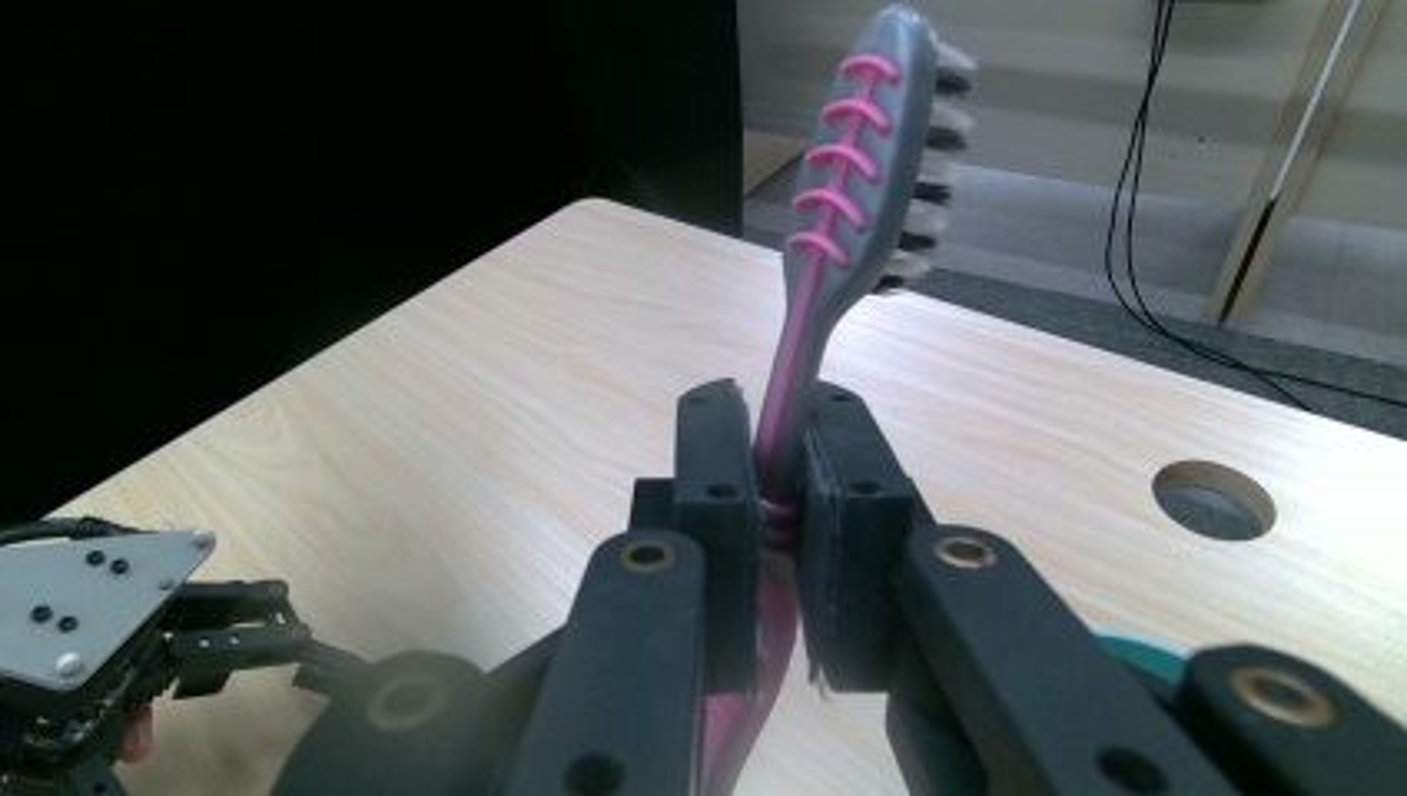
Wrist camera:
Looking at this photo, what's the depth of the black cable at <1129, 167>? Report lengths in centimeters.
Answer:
126.0 centimetres
